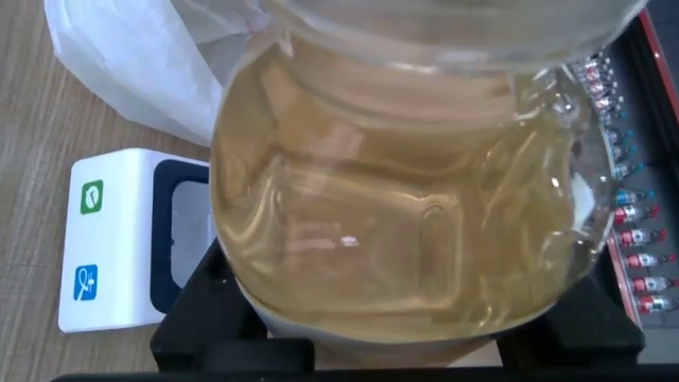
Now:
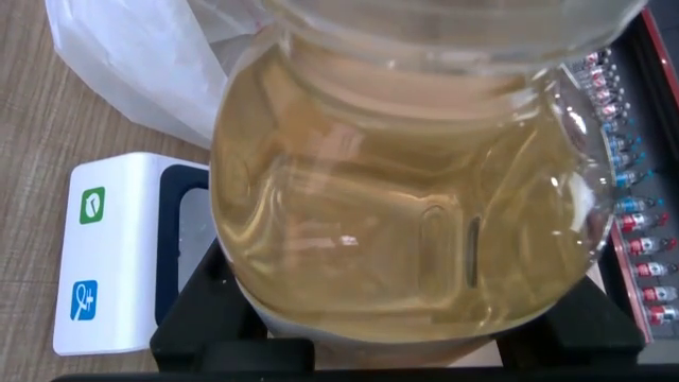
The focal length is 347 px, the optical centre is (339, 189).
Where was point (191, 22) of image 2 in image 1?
[180, 29]
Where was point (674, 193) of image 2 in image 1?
[665, 186]
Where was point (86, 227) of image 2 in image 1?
[86, 217]
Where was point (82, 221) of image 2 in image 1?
[82, 211]
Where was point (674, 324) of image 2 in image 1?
[663, 313]
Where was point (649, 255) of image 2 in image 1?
[640, 246]
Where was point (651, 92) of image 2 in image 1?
[645, 86]
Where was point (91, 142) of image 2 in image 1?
[89, 139]
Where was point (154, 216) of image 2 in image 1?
[148, 207]
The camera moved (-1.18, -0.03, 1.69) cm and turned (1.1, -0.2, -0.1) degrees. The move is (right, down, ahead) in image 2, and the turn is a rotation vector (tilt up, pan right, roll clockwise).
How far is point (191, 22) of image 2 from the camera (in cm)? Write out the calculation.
Match in image 1: (180, 29)
Lens distortion: small
Corrected for the turn = (180, 29) rotated by (-1.1, 0.2, 0.1) degrees = (183, 37)
Shift in y = 37 − 22 = 15 px
Pixels from centre = 37 − 189 = -152 px
Depth = (focal length × move down − pixels from centre × move ahead) ÷ shift = (347 × (-0.03) − (-152) × 1.69) ÷ 15 = (-10.41 − (-256.88)) ÷ 15 = 246.47 ÷ 15 = 16.4 cm
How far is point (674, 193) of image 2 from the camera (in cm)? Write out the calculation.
Match in image 1: (665, 186)
Lens distortion: small
Corrected for the turn = (665, 186) rotated by (-1.1, 0.2, 0.1) degrees = (667, 193)
Shift in x = 667 − 674 = -7 px, too small to triangulate
Estimated depth ≈ 136.7 cm
